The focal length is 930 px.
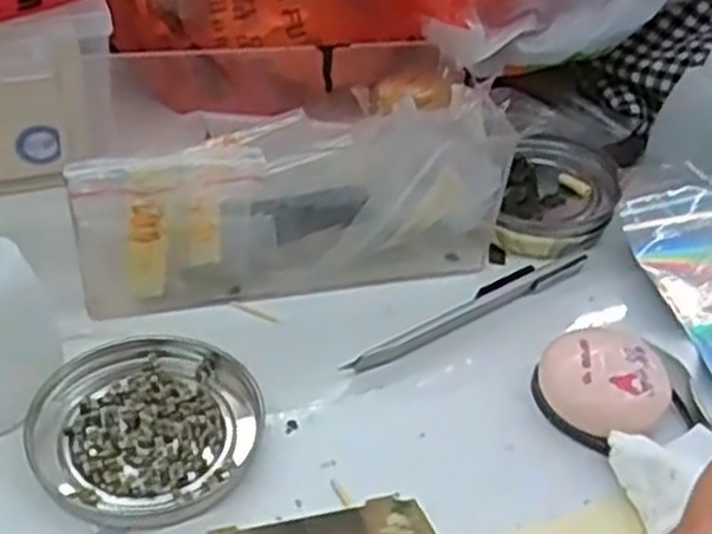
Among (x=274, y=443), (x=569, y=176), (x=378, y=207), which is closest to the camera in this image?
(x=274, y=443)

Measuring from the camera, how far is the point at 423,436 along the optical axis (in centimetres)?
34.3

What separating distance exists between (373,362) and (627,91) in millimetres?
249

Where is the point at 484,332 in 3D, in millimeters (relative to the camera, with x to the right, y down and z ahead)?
(54, 27, 386)

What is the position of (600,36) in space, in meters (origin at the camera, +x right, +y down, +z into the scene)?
(0.127, -0.120, 0.476)

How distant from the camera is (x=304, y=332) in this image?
381 millimetres

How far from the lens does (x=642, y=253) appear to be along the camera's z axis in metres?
0.418

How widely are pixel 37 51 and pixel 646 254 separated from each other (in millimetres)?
279

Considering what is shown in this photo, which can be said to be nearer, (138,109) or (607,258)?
(607,258)

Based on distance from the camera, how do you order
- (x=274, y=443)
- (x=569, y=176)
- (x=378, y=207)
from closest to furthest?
1. (x=274, y=443)
2. (x=378, y=207)
3. (x=569, y=176)

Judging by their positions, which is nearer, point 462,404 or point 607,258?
point 462,404

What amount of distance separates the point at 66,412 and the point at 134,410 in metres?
0.023

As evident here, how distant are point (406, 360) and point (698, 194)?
166 millimetres

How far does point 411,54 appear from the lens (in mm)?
495

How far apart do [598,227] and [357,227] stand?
120 mm

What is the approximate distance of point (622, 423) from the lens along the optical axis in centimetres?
33.2

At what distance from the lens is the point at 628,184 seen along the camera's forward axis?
49.3cm

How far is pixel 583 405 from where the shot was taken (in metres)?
0.338

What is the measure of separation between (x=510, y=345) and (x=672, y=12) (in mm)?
251

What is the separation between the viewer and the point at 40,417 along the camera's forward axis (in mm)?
330

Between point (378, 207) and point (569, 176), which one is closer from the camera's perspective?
point (378, 207)

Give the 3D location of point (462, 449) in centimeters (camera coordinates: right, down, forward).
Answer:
(3.9, 6.7, 33.9)

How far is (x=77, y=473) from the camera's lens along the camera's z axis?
1.031ft
